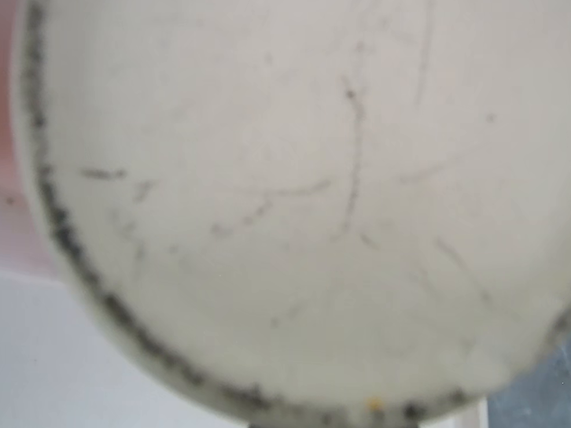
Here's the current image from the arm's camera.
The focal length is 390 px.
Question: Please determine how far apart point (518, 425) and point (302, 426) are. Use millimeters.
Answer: 127 millimeters.

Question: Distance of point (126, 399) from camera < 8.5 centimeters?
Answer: No.

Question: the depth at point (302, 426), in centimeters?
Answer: 5.9 centimeters.

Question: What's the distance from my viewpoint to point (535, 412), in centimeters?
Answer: 14.3 centimeters.

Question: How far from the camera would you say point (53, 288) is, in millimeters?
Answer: 138 millimeters.

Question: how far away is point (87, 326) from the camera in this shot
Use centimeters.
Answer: 13.8 centimeters.

